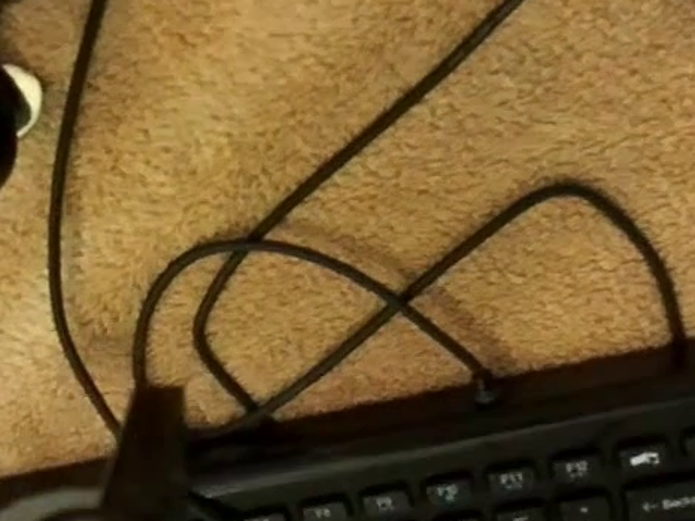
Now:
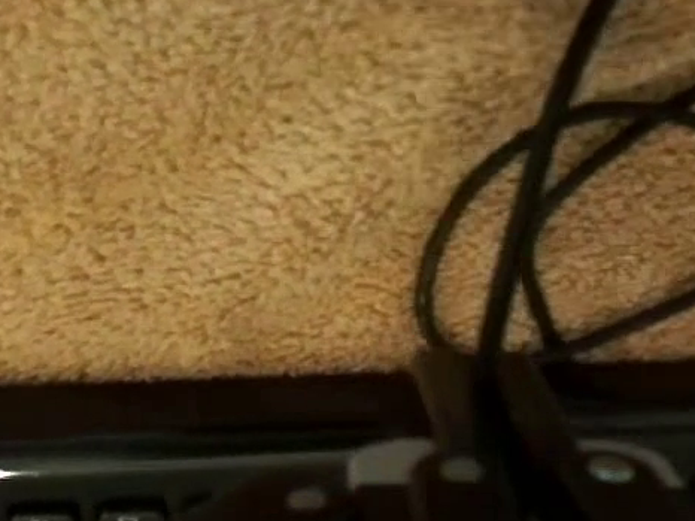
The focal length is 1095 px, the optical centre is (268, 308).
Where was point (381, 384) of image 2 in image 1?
hidden
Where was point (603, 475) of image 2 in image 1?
on the gripper
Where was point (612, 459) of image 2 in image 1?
on the gripper
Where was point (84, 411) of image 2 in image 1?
out of view
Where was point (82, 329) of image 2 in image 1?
out of view
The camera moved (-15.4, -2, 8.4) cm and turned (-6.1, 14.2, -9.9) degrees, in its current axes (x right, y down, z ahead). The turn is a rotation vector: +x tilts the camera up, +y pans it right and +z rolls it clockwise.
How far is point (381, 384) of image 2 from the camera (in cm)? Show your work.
In image 1: hidden, so can't triangulate
Estimated depth ≈ 24.0 cm
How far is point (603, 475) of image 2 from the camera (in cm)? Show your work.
In image 1: it moves with the camera, so can't triangulate
Estimated depth ≈ 12.7 cm
